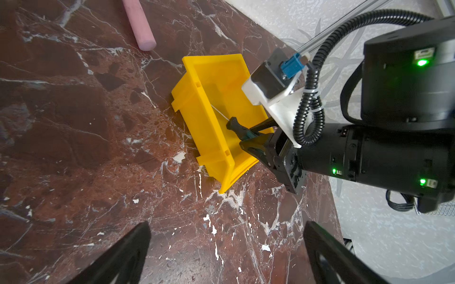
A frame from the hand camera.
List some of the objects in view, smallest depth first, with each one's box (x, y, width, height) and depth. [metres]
- pink cylinder: [123, 0, 33, 51], 0.232 m
- yellow plastic bin: [172, 54, 96, 140], 0.282 m

